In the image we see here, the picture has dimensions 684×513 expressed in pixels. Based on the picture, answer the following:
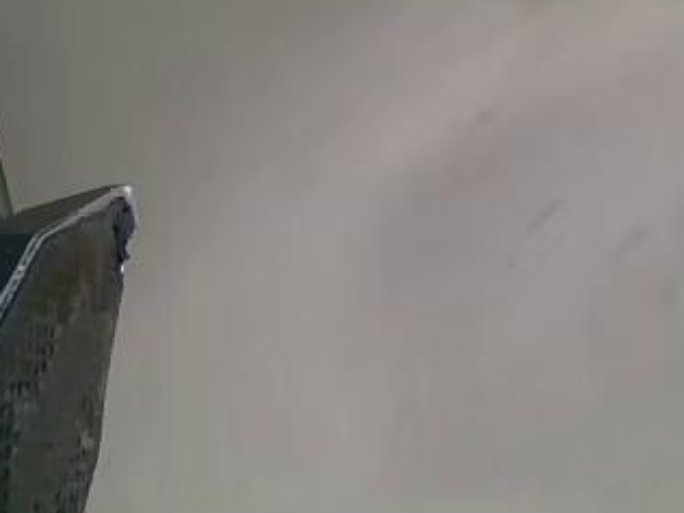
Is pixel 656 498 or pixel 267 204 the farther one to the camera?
pixel 267 204

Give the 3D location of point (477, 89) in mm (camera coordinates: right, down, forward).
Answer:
(28, -35, 174)

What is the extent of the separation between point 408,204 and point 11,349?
0.367 feet

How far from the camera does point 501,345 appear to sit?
15.6cm

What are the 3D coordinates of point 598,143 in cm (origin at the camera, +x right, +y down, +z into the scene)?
(4.9, -2.2, 15.9)

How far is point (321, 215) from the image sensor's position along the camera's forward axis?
0.587 feet

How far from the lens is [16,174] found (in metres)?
0.206

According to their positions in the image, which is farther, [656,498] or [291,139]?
[291,139]

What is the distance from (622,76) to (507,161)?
0.028 metres

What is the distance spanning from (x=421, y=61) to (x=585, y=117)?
3.9cm

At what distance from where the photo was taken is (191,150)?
19.3 centimetres

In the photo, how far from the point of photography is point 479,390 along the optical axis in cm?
15.5

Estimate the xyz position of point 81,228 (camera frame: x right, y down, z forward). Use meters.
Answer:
(-0.026, -0.003, 0.086)

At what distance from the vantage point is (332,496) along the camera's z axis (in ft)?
0.533

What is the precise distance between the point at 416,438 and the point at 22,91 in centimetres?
13.3

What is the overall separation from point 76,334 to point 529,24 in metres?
0.123

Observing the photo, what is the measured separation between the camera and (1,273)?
0.072 m

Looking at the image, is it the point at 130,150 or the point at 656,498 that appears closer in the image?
the point at 656,498

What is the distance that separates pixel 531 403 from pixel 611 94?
6.1 cm

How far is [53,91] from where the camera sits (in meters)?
0.211

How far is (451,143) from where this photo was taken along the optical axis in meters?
0.173
